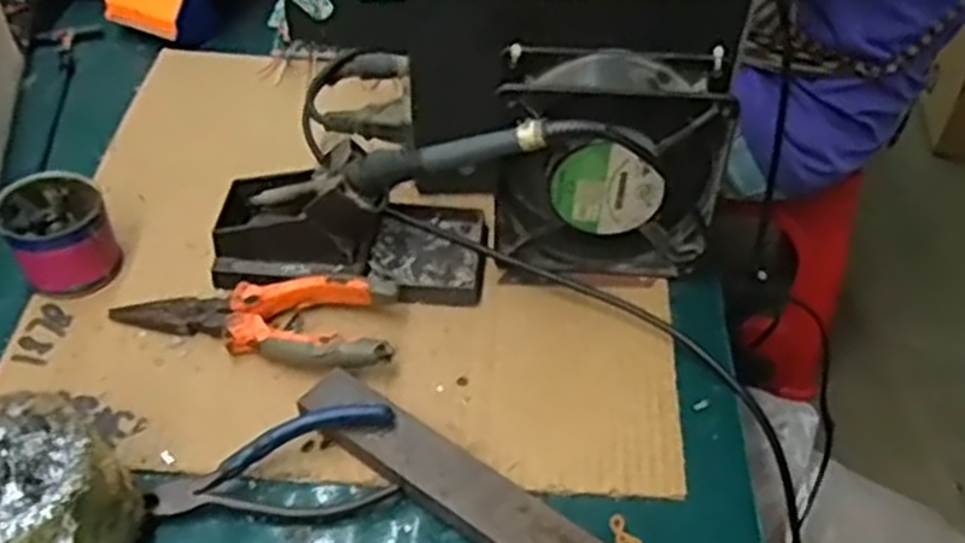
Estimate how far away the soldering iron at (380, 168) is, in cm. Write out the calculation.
Edges: (269, 206), (539, 120)
Actual size across the line of sight ≈ 14.9 cm
Size in the image = √((539 − 269)² + (206 − 120)²) = 283 px
Focal length ≈ 910 px
Distance from the camera = focal length × actual size ÷ size in the image = 910 × 14.9 ÷ 283 = 47.9 cm
